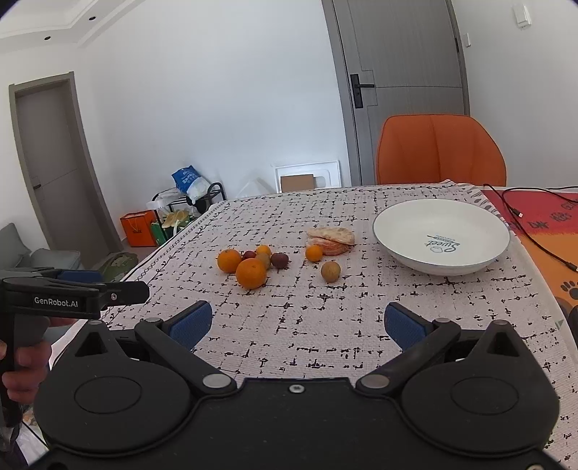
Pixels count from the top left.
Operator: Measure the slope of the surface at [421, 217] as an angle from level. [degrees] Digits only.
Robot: 35
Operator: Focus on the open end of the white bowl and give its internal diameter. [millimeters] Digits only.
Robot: 194
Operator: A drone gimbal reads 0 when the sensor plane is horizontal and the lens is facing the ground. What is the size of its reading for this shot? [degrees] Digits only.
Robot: 64
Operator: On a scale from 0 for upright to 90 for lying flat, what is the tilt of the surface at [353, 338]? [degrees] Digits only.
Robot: 90
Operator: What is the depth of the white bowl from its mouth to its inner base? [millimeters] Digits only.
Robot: 34
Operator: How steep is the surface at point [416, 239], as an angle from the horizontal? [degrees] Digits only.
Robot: 6
